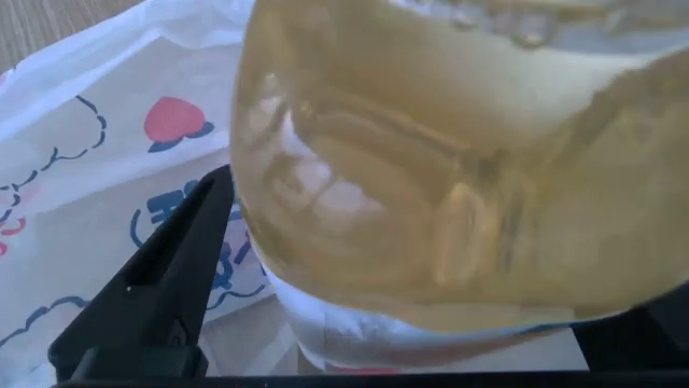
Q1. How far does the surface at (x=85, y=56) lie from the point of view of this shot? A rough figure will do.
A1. 14 centimetres

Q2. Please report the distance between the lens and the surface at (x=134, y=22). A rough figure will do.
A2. 15 centimetres

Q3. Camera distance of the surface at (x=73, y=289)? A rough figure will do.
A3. 16 centimetres

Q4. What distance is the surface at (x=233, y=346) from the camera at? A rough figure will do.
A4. 15 centimetres

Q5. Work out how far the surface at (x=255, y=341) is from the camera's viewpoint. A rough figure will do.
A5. 15 centimetres

